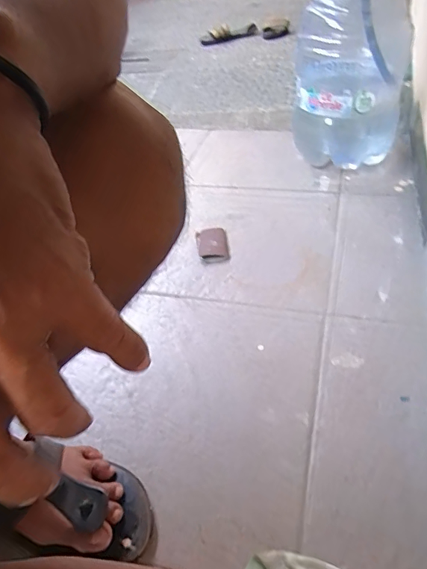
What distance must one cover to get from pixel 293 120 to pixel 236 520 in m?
1.032

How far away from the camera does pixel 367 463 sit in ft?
1.699

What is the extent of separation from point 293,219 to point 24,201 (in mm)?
816

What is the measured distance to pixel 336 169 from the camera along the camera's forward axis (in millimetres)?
1047

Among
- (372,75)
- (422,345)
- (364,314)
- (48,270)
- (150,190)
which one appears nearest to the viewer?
(48,270)

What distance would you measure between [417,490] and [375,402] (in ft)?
0.386

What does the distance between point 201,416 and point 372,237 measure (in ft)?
1.704

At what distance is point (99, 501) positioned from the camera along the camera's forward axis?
464 millimetres

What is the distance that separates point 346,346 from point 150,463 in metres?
0.323

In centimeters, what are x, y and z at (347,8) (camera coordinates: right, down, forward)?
(25.1, -51.8, 82.2)

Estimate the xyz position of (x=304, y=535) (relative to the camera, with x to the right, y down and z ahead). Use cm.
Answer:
(9.5, 26.2, 45.6)

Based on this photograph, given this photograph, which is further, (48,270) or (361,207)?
(361,207)

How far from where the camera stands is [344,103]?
927 mm

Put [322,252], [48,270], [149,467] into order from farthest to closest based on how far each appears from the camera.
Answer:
[322,252]
[149,467]
[48,270]

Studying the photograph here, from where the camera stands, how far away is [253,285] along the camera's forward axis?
761mm

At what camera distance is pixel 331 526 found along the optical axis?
1.511 feet

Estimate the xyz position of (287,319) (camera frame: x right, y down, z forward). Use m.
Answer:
(0.118, 0.055, 0.698)

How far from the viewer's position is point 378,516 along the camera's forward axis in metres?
0.466

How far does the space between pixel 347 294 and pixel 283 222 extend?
0.246 metres

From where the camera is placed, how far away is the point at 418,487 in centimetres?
48.7

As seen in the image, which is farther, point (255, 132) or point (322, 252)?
point (255, 132)

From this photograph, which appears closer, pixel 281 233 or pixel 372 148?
pixel 281 233

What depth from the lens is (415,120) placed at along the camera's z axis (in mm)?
1053
